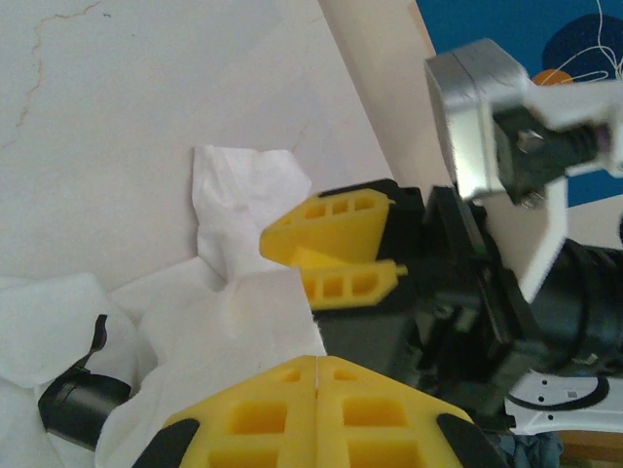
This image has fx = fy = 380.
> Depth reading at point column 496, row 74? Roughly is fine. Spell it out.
eleven centimetres
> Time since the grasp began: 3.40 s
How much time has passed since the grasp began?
3.40 s
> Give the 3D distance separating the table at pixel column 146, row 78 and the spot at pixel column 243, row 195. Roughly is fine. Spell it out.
fourteen centimetres
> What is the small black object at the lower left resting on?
White fabric
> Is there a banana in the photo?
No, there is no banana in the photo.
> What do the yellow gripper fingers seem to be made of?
They seem to be made of plastic.
